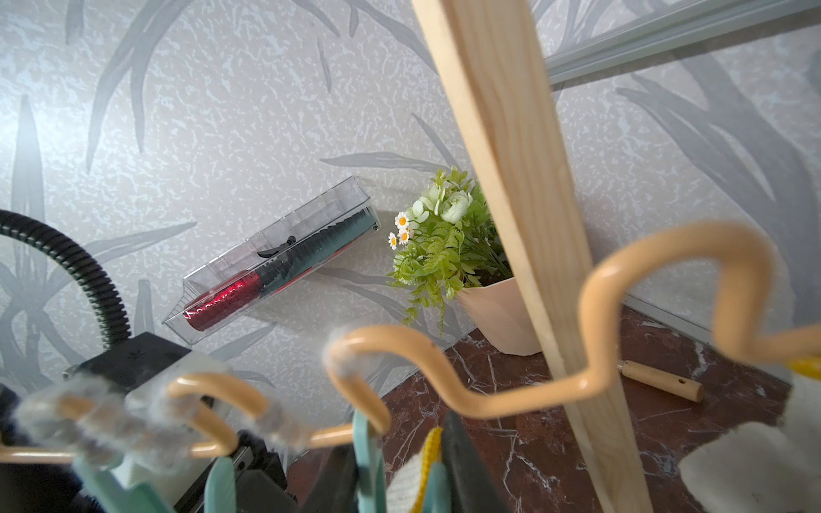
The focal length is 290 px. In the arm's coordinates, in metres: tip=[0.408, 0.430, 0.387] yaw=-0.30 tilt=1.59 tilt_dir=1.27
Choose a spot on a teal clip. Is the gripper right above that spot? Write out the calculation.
Teal clip: pixel (369, 462)
Going straight down, the gripper lands at: (402, 422)
Error right in the picture ≈ -0.003 m
Error up in the picture ≈ -0.019 m
Picture right, in the arm's axes = (cos(yaw), sin(yaw)) = (cos(-0.30), sin(-0.30)) = (0.955, -0.296)
Picture up, in the arm's axes = (-sin(yaw), cos(yaw)) = (0.296, 0.955)
Move = error right · picture right + error up · picture up = -0.003 · (0.955, -0.296) + (-0.019) · (0.296, 0.955) = (-0.008, -0.017) m
Goal = tip + move = (0.408, 0.430) + (-0.008, -0.017) = (0.400, 0.413) m
Distance to move = √((-0.008)² + (-0.017)²) = 0.019 m
Lined up (within 0.02 m)? 0.019 < 0.02, so yes
